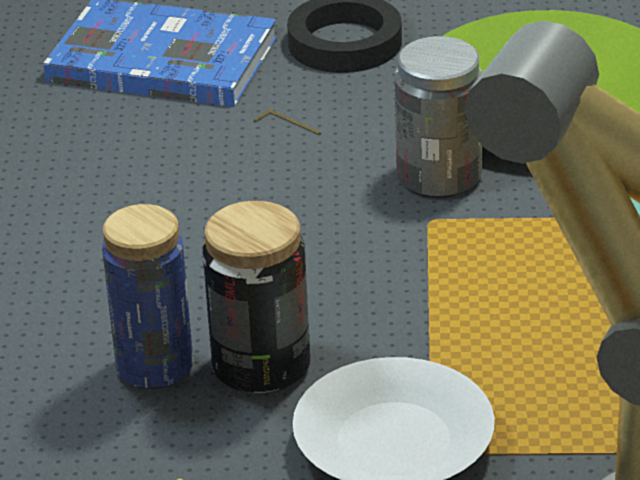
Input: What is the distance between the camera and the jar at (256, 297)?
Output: approximately 1.66 meters
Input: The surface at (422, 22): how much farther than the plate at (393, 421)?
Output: approximately 0.50 meters
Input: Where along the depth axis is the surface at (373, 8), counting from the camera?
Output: approximately 2.15 meters
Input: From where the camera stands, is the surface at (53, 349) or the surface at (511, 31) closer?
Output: the surface at (53, 349)
